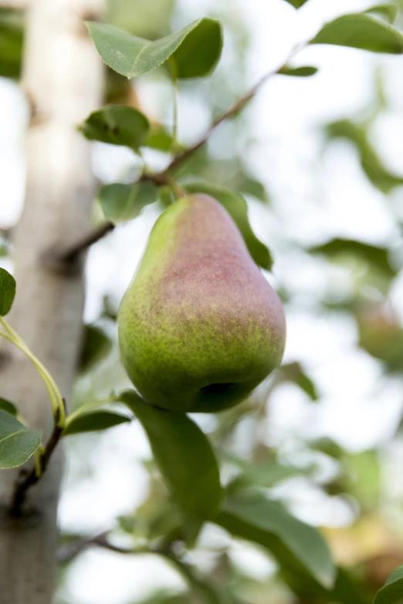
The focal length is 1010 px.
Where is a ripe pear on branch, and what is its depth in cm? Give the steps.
Location: (199, 312)
Endpoints: (196, 195), (202, 411)
Size in the image = √((202 - 196)² + (411 - 195)²) = 216 px
True size ≈ 9.4 cm
Depth = focal length × true size / size in the image = 1010 × 9.4 / 216 = 44.0 cm
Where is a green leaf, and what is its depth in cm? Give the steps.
Location: (153, 55)
Endpoints: (96, 47), (221, 48)
Size in the image = √((221 - 96)² + (48 - 47)²) = 125 px
True size ≈ 5.5 cm
Depth = focal length × true size / size in the image = 1010 × 5.5 / 125 = 44.4 cm
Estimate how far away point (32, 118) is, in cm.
59.0
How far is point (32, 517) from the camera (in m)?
0.468
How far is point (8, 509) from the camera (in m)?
0.460
